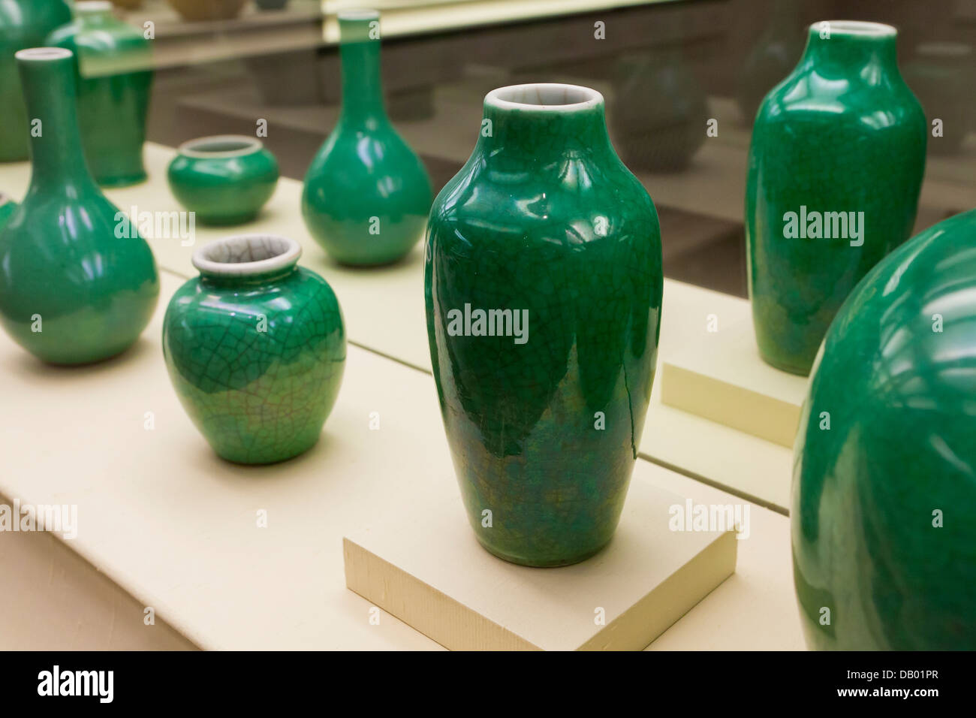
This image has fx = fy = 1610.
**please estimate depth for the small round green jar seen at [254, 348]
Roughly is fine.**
about 78 cm

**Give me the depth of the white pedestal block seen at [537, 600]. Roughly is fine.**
about 68 cm

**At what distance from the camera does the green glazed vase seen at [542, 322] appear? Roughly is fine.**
about 64 cm

